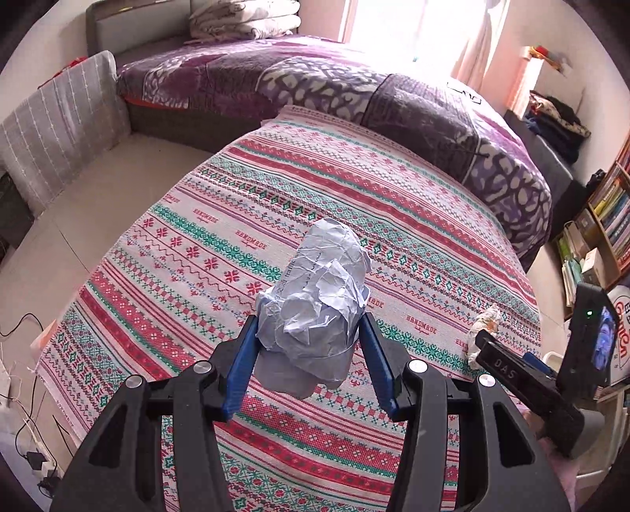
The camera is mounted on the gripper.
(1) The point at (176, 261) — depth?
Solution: 240 mm
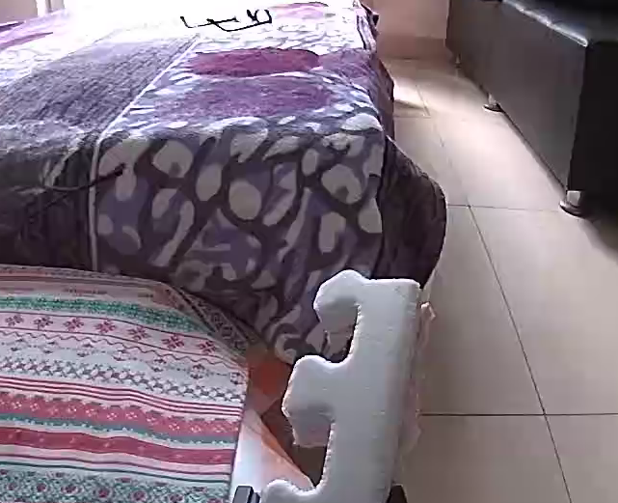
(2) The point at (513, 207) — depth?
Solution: 1225 mm
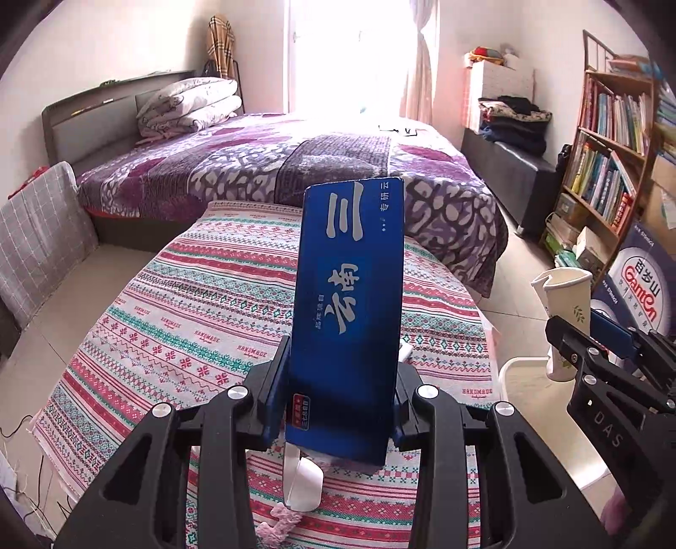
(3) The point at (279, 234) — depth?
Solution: 491 mm
